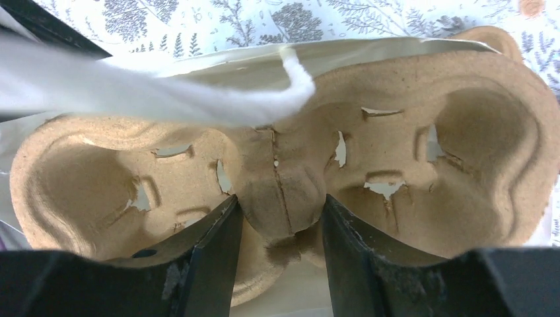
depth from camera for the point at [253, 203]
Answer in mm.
126 mm

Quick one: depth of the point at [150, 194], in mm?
153 mm

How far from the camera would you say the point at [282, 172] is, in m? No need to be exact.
0.12 m

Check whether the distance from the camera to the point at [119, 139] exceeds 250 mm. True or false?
false

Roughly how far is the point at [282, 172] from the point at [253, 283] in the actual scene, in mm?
57 mm

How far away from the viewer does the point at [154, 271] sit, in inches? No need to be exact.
2 in

